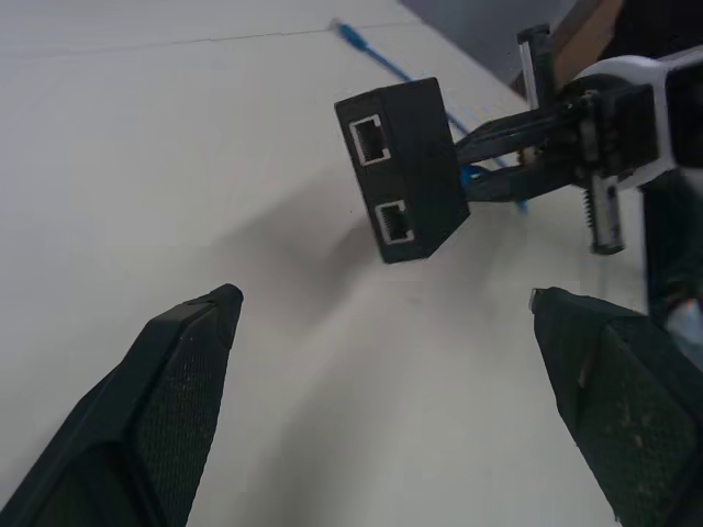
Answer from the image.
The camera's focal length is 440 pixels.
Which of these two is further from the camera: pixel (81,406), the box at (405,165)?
the box at (405,165)
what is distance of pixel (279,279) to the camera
approximately 19.2cm
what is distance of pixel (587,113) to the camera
approximately 18.3cm
